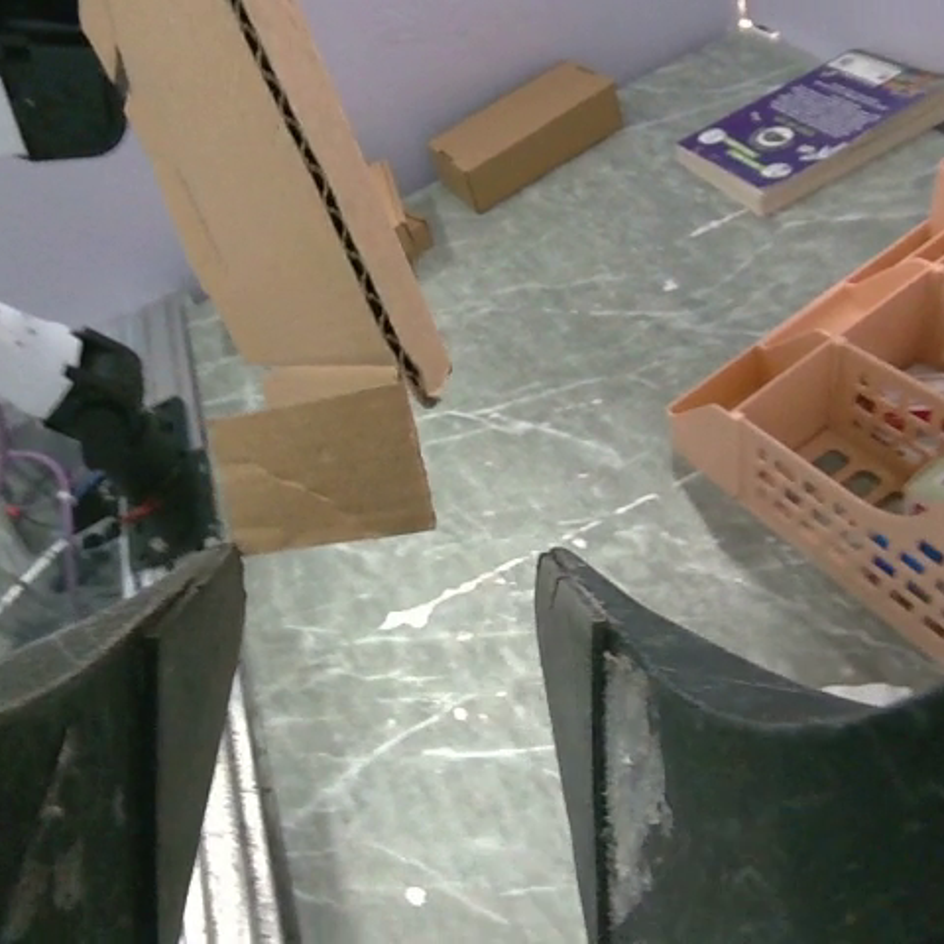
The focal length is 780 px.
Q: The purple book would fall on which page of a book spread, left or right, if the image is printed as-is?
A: Right.
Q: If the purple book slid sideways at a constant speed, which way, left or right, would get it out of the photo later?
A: Left.
